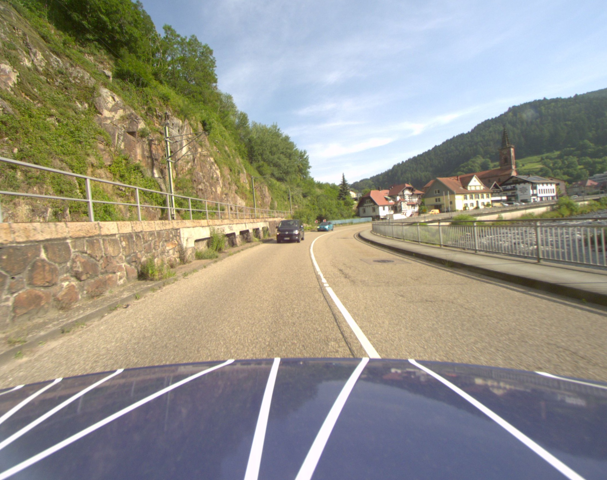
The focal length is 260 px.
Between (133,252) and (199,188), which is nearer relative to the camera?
(133,252)

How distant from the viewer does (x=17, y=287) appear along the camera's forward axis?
11.8 ft

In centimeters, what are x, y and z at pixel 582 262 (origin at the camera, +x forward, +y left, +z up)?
(673, -633, -49)

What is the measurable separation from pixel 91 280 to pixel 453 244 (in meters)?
12.6

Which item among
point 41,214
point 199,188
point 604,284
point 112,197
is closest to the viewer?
point 604,284

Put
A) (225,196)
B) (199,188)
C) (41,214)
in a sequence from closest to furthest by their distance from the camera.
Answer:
(41,214)
(199,188)
(225,196)

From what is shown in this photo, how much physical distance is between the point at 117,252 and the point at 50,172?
10427 mm

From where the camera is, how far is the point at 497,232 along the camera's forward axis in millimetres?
9120

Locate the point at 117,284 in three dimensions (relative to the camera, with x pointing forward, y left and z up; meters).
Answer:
(6.02, 4.58, -1.10)

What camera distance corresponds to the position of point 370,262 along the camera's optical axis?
460 inches

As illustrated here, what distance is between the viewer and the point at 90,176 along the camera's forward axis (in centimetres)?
1481

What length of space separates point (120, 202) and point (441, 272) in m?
19.2

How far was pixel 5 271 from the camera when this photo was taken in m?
3.43

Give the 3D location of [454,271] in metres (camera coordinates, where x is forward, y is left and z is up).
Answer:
(9.01, -4.77, -0.99)

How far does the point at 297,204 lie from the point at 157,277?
68841mm

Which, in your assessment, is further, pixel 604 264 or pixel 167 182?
pixel 167 182

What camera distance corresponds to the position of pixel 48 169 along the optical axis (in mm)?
11436

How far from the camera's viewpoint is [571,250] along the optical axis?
699cm

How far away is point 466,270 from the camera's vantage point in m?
8.45

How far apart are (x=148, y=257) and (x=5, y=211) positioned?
7.36m

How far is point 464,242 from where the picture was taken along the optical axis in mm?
10907

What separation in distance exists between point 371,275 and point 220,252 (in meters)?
8.15
